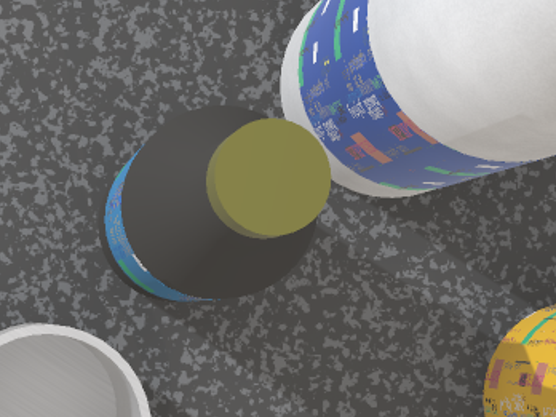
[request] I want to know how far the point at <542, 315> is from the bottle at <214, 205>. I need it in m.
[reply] Around 0.251 metres.
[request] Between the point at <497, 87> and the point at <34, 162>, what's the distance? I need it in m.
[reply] Around 0.260 metres.
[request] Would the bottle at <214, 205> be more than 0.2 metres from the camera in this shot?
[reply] Yes.
